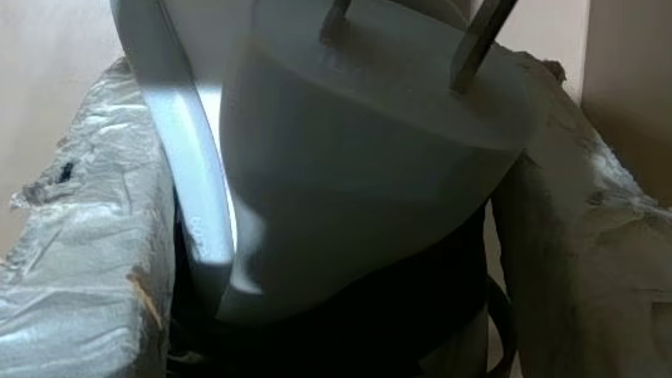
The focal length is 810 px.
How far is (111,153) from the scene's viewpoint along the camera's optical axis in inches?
4.06

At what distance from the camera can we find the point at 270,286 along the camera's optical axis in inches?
4.29

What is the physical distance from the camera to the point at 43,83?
0.209 metres

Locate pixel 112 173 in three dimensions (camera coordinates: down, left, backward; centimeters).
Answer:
(-0.2, 2.8, -10.0)

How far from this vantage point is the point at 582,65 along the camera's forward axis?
22.5cm

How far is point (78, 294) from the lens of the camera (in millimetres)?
83

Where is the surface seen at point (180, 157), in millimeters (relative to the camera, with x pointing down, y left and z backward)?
(-4, 20, -104)

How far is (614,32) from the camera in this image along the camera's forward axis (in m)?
0.207

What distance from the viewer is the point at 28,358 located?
0.076 m

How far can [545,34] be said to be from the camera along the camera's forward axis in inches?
8.67

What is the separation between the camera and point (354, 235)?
10.2 cm

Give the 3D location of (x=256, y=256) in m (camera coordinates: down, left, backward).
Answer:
(0.009, 0.010, -0.106)
